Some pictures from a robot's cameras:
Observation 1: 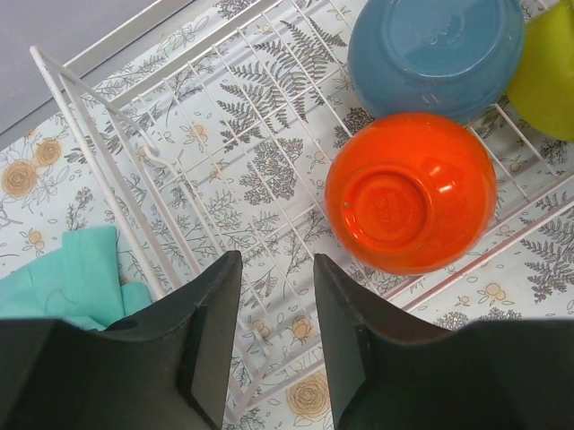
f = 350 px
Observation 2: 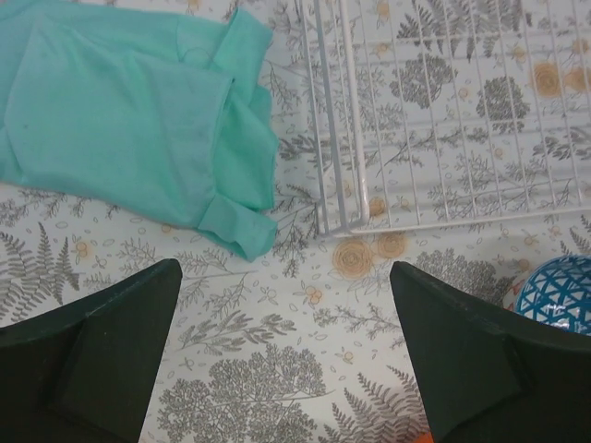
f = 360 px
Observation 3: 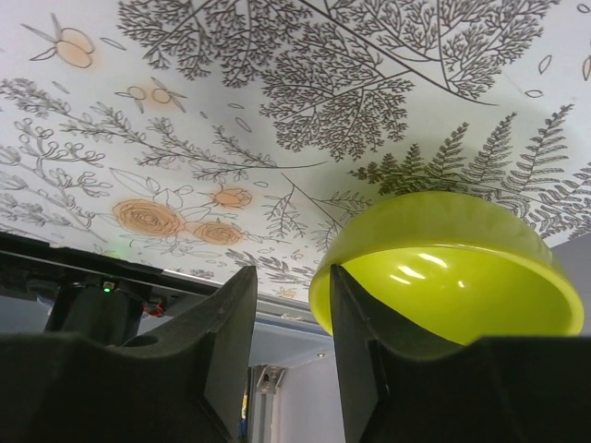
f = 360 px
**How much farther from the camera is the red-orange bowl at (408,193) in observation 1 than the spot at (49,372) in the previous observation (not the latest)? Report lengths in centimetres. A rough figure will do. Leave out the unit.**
12

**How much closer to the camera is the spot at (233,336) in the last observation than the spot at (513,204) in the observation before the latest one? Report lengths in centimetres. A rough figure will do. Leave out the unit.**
28

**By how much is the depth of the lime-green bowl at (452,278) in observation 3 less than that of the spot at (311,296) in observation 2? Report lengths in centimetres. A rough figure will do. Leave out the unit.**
16

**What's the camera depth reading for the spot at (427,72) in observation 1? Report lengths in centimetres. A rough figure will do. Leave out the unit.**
22

